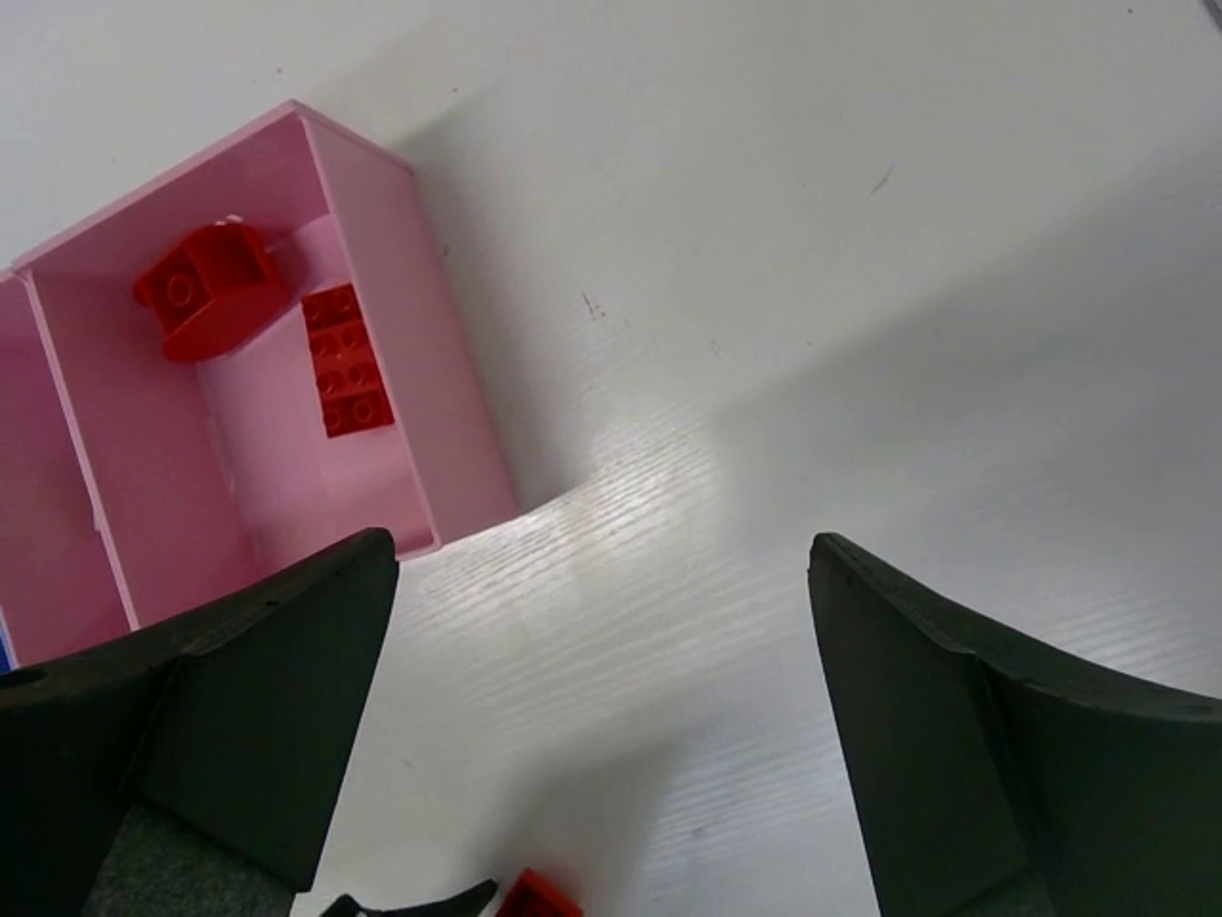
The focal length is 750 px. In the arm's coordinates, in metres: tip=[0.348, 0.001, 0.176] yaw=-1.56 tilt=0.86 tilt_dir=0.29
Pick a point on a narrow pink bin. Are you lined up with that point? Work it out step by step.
Narrow pink bin: pixel (201, 476)
Spot straight below the gripper: (738, 480)
Offset right in the picture ≈ -0.248 m
Offset up in the picture ≈ -0.003 m
Picture right, in the arm's axes = (cos(yaw), sin(yaw)) = (cos(-1.56), sin(-1.56)) = (0.011, -1.000)
Picture up, in the arm's axes = (-sin(yaw), cos(yaw)) = (1.000, 0.011)
Move = offset right * picture right + offset up * picture up = -0.248 * (0.011, -1.000) + (-0.003) * (1.000, 0.011) = (-0.006, 0.248) m
Target = tip + move = (0.348, 0.001) + (-0.006, 0.248) = (0.342, 0.249) m
Distance to move = sqrt((-0.006)^2 + 0.248^2) = 0.248 m
Lined up (within 0.02 m)? 0.248 >= 0.02, so no
